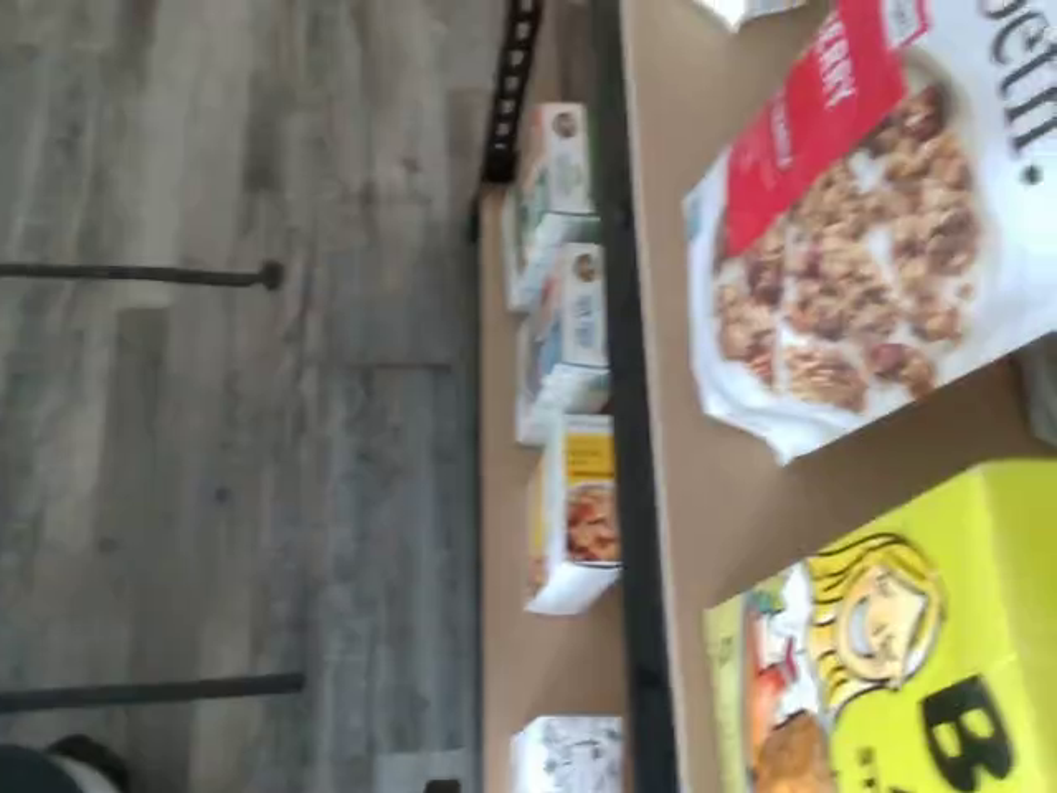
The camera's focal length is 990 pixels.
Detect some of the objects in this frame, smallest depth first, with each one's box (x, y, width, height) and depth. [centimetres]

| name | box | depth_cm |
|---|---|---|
| yellow snack box | [705, 461, 352, 332] | 21.6 |
| white granola bag | [684, 0, 373, 463] | 27.6 |
| small white box | [512, 715, 112, 78] | 76.3 |
| small white box | [527, 415, 94, 200] | 81.5 |
| small white box | [515, 243, 94, 203] | 87.7 |
| small white box | [507, 102, 91, 209] | 93.1 |

